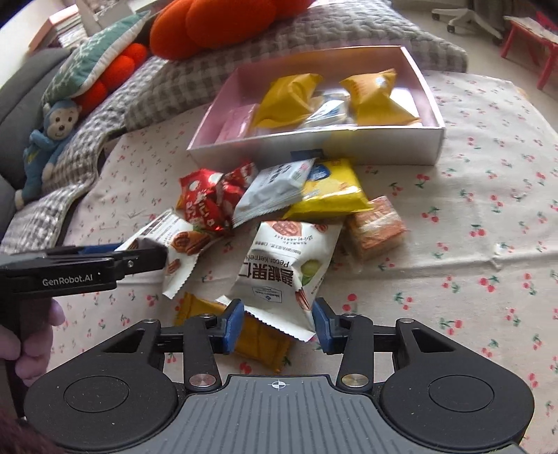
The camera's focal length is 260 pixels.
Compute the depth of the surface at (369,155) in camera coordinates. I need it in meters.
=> The camera is 0.219 meters from the surface at (369,155).
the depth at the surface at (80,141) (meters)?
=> Estimated at 0.421 meters.
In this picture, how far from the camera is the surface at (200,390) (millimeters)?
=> It's about 53 millimeters away.
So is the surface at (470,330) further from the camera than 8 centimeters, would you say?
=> Yes
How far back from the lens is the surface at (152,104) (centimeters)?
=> 39.5 centimeters or so.
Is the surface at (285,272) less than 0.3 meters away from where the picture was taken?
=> Yes
